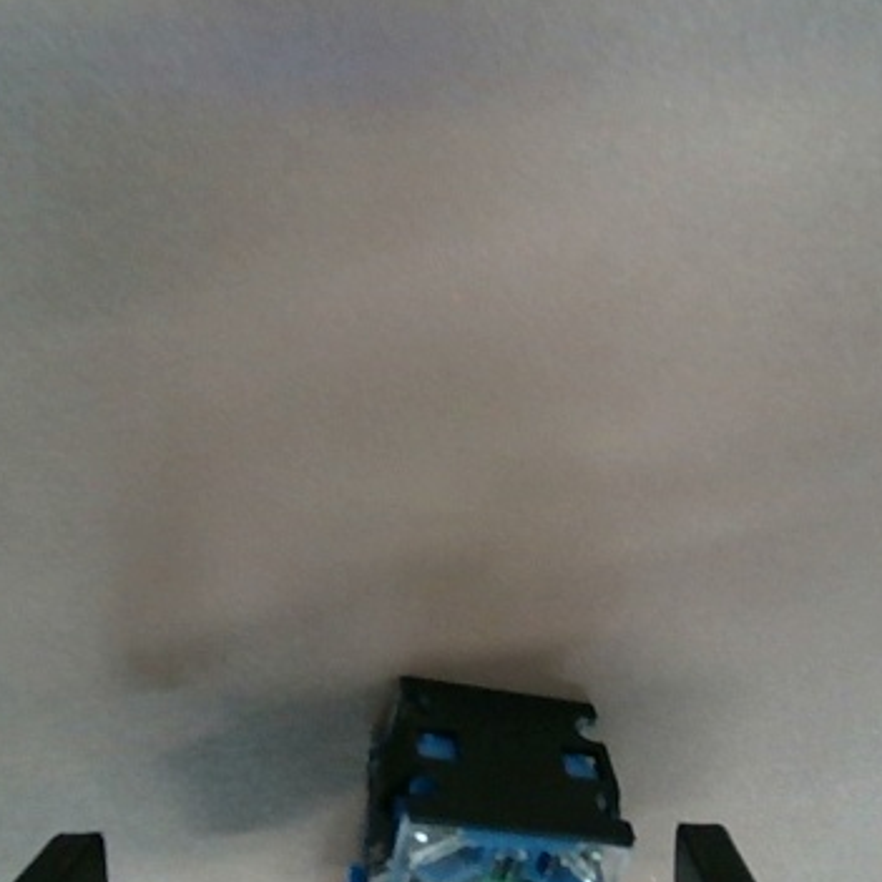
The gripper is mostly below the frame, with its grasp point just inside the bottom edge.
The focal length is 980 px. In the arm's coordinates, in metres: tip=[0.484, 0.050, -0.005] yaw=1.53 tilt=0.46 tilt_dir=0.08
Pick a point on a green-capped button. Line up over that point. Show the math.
Green-capped button: pixel (488, 863)
Going straight down, the gripper lands at: (396, 851)
Gap right in the image ~ 0.013 m
Gap up in the image ~ 0.024 m
Image right, in the arm's axes = (cos(yaw), sin(yaw)) = (cos(1.53), sin(1.53)) = (0.041, 0.999)
Image up, in the arm's axes = (-sin(yaw), cos(yaw)) = (-0.999, 0.041)
Move = gap right * image right + gap up * image up = 0.013 * (0.041, 0.999) + 0.024 * (-0.999, 0.041) = (-0.023, 0.014) m
Target = tip + move = (0.484, 0.050) + (-0.023, 0.014) = (0.461, 0.064) m
Distance to move = sqrt((-0.023)**2 + 0.014**2) = 0.027 m
Lined up before moving (within 0.02 m)? 0.027 >= 0.02, so no
